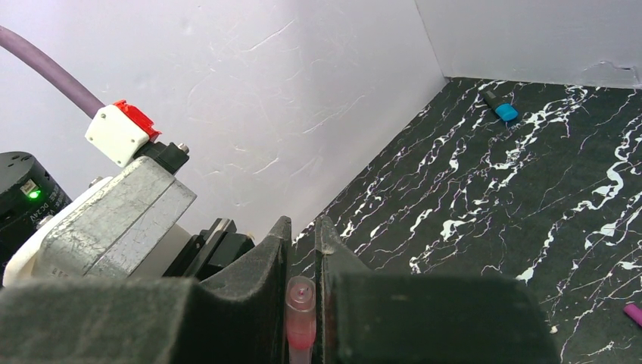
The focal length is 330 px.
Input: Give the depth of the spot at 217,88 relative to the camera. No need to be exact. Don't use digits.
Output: fifty-six centimetres
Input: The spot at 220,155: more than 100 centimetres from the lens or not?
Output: no
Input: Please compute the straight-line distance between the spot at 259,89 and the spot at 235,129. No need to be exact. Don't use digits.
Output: eight centimetres
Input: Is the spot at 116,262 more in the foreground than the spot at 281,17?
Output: yes
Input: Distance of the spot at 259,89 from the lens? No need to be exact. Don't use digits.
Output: sixty centimetres
